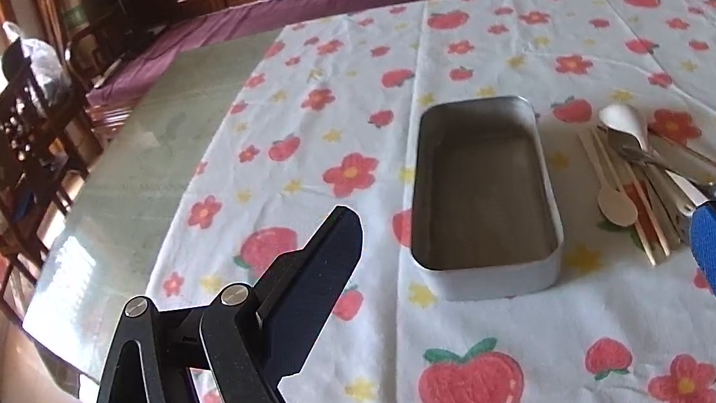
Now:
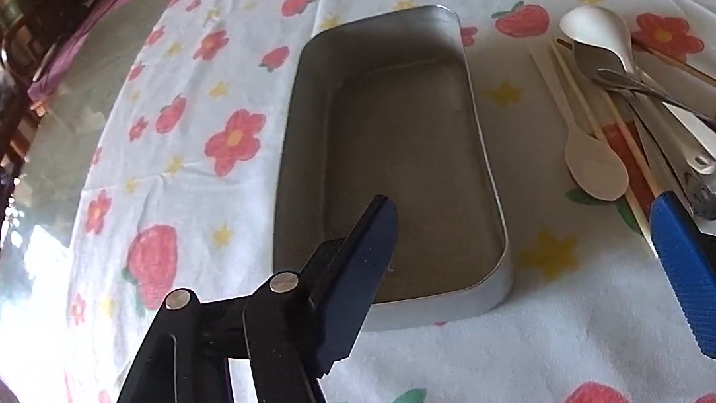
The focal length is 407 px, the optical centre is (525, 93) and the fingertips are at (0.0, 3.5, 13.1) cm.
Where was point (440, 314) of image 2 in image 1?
[511, 288]
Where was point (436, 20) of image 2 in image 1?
[516, 106]
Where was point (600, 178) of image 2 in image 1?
[620, 214]
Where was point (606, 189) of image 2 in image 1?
[623, 220]
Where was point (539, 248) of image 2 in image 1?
[577, 255]
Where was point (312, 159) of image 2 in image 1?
[426, 191]
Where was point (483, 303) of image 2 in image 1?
[540, 282]
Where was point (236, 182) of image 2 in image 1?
[355, 203]
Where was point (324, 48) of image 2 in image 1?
[434, 120]
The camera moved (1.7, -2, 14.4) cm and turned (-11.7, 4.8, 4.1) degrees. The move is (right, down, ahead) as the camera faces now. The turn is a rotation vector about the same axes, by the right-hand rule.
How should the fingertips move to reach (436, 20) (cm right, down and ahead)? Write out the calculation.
Match in image 1: (516, 106)
Lens distortion: too large to triangulate
Depth ≈ 29.8 cm
Right of the camera ≈ -6.7 cm
Down from the camera ≈ -5.5 cm
Offset = (right, down, depth) - fingertips = (-6.7, -5.5, 29.8) - (0.0, 3.5, 13.1) = (-6.7, -9.0, 16.7) cm
Is that point where the fingertips would close? no
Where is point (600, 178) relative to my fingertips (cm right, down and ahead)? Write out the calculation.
Match in image 1: (620, 214)
Lens distortion: too large to triangulate
Depth ≈ 23.4 cm
Right of the camera = (x - centre x) * depth / focal length = (600 - 525) * 23.4 / 407 = 4.3 cm
Down from the camera = (y - centre y) * depth / focal length = (178 - 93) * 23.4 / 407 = 4.9 cm
Offset = (right, down, depth) - fingertips = (4.3, 4.9, 23.4) - (0.0, 3.5, 13.1) = (4.3, 1.4, 10.3) cm
Is that point where the fingertips would close? no
